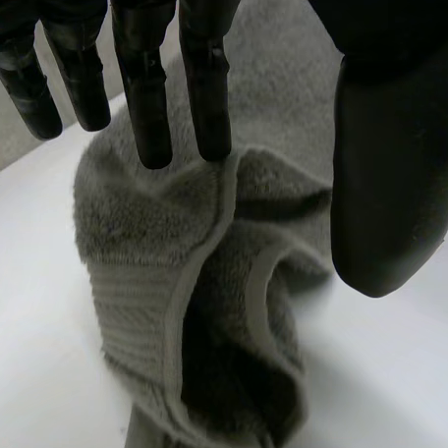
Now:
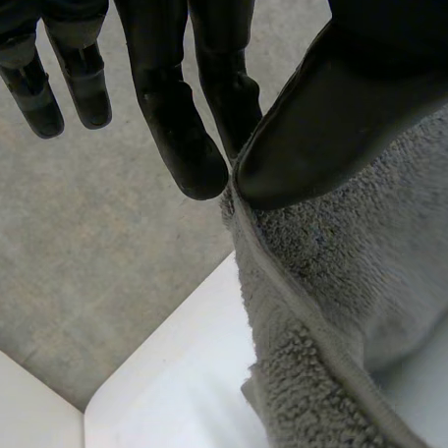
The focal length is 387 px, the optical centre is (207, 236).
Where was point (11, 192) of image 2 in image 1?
out of view
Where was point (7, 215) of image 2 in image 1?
out of view
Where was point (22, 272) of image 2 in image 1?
out of view
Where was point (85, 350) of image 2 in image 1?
out of view
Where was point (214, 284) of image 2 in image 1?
out of view
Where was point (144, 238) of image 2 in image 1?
out of view
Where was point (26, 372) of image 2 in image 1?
out of view
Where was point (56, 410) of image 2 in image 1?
out of view
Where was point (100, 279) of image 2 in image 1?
out of view
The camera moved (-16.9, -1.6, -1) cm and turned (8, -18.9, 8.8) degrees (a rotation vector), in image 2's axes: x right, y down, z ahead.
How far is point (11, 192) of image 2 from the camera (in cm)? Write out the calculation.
Same point in image 1: out of view, so can't triangulate
Depth: about 63.4 cm
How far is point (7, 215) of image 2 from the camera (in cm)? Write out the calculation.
Same point in image 1: out of view, so can't triangulate
Depth: about 63.6 cm
